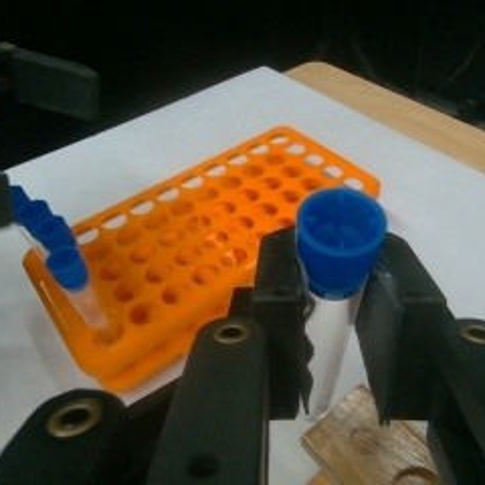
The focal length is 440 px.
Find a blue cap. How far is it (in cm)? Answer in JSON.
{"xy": [342, 223], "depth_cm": 7.2}
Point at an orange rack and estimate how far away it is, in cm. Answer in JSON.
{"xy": [168, 245], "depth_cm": 31.3}
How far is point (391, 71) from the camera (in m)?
1.539
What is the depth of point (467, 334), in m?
0.070
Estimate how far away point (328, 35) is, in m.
1.513
